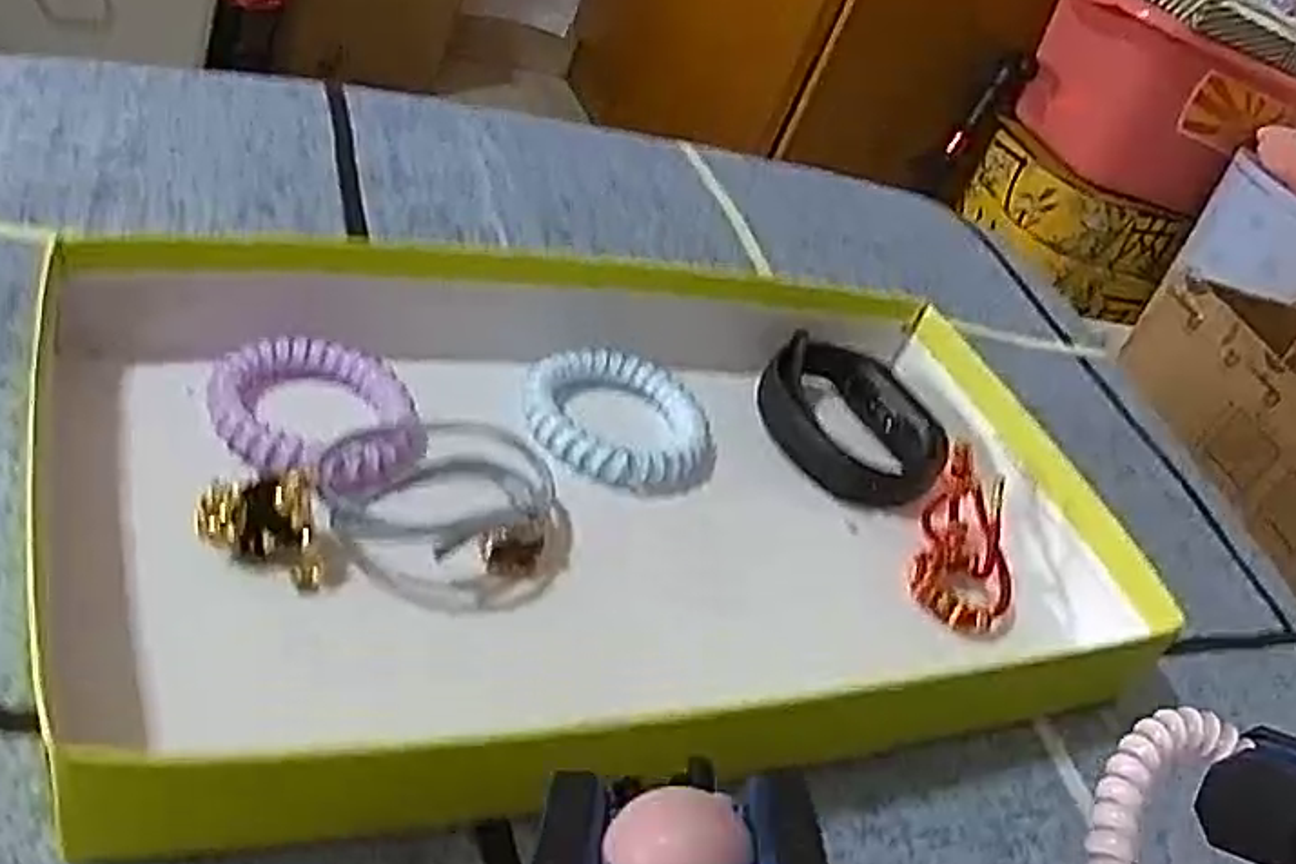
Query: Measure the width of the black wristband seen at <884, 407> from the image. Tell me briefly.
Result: 62mm
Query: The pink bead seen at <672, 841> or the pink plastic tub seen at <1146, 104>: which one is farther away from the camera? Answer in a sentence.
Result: It would be the pink plastic tub.
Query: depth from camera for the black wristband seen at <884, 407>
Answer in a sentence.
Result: It's 347mm away.
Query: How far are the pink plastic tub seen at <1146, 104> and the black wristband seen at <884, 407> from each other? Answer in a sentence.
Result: It's about 886mm.
